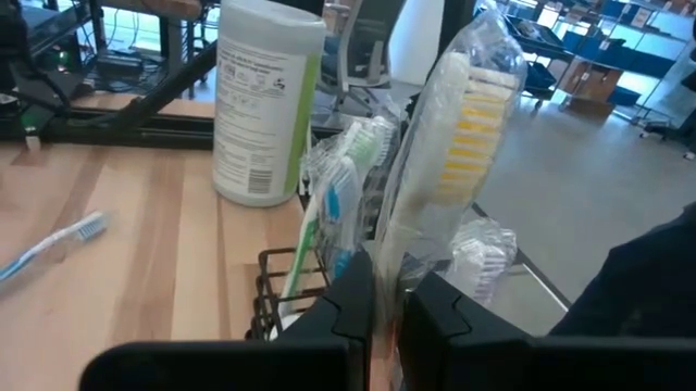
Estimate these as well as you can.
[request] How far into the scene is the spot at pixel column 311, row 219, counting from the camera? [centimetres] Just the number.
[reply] 21.5
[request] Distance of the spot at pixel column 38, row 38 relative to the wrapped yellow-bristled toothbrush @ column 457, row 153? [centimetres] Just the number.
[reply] 226.8
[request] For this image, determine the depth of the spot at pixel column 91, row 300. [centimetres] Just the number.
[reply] 28.0
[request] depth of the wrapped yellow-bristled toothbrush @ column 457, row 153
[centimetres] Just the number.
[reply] 8.3
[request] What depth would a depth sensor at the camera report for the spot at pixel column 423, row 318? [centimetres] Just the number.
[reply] 6.8
